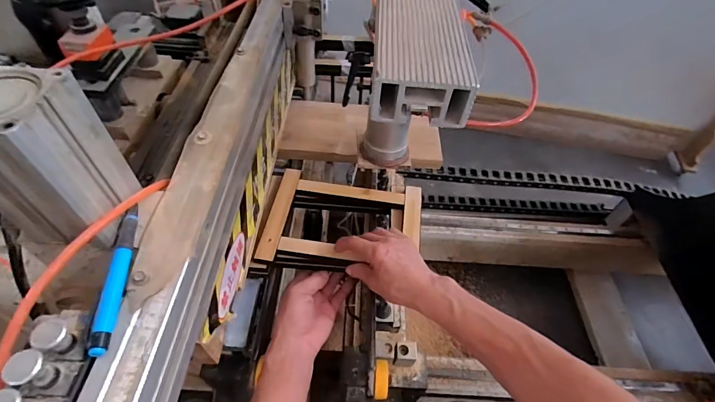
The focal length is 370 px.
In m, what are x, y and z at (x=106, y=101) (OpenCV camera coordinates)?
(-0.414, -0.164, 0.609)

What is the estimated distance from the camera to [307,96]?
78.4cm

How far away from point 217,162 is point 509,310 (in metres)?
1.679

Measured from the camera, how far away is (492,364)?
1.259 ft

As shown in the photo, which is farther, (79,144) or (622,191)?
(622,191)

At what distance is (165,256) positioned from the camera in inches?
11.36

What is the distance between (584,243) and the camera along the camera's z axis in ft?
5.202

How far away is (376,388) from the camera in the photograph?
18.67 inches

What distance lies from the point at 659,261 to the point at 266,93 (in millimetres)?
1720

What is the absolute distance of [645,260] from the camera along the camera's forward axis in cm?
154.8

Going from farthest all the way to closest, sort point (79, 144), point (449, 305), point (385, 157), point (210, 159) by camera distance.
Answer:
point (385, 157) > point (449, 305) > point (210, 159) > point (79, 144)

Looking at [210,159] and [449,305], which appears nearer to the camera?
[210,159]

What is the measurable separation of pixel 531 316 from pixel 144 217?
5.862ft

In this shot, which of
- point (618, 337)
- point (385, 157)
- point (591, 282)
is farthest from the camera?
point (591, 282)

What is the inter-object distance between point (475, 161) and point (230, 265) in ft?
6.857

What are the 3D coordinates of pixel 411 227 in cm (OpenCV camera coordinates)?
(8.4, 4.1, 57.2)

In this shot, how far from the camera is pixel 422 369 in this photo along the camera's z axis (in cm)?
55.7

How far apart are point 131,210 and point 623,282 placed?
1982 mm

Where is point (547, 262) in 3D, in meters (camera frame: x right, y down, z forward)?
(0.866, 0.279, 1.678)

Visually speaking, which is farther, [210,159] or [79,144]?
[210,159]

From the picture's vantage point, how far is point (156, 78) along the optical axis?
742mm

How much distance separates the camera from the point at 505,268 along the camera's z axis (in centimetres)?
169.2

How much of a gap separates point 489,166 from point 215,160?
218.0cm
